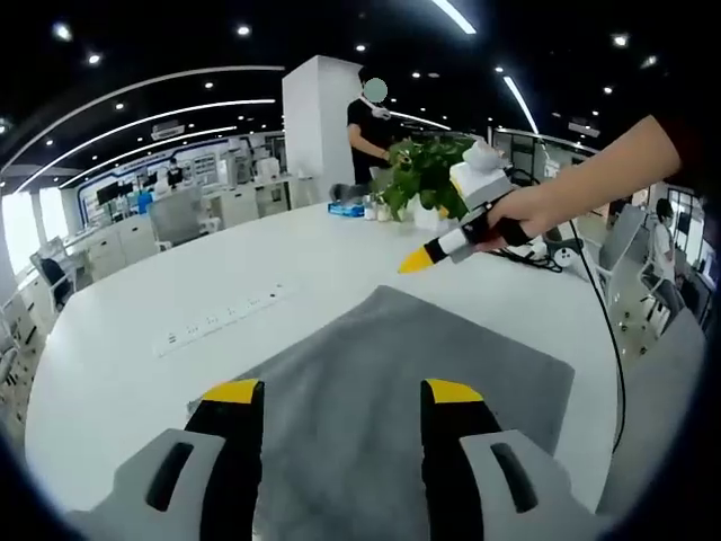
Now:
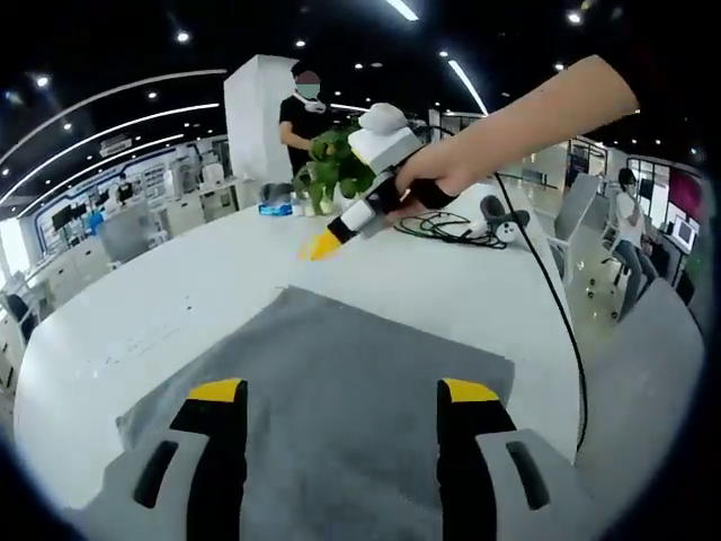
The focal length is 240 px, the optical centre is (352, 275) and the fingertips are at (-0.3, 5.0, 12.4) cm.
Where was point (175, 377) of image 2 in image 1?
[265, 365]
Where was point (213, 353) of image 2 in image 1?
[314, 342]
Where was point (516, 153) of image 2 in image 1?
[588, 205]
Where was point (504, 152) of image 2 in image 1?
[578, 204]
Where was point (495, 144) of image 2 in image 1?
[572, 197]
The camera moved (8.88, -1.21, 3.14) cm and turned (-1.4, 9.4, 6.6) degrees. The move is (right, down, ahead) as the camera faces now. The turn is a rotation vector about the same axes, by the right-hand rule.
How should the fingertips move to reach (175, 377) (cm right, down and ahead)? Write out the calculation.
Same point in image 1: (265, 365)
Lens distortion: too large to triangulate
Depth ≈ 22.4 cm
Right of the camera ≈ -22.9 cm
Down from the camera ≈ 13.1 cm
From the fingertips = (right, down, depth) - fingertips = (-22.9, 13.1, 22.4) - (-0.3, 5.0, 12.4) = (-22.6, 8.1, 10.0) cm
Between the fingers? no
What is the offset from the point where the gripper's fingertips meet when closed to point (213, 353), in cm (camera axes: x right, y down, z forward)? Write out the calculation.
Same point in image 1: (314, 342)
Lens distortion: too large to triangulate
Depth ≈ 26.6 cm
Right of the camera ≈ -18.5 cm
Down from the camera ≈ 10.3 cm
From the fingertips = (right, down, depth) - fingertips = (-18.5, 10.3, 26.6) - (-0.3, 5.0, 12.4) = (-18.2, 5.3, 14.2) cm
Between the fingers? no
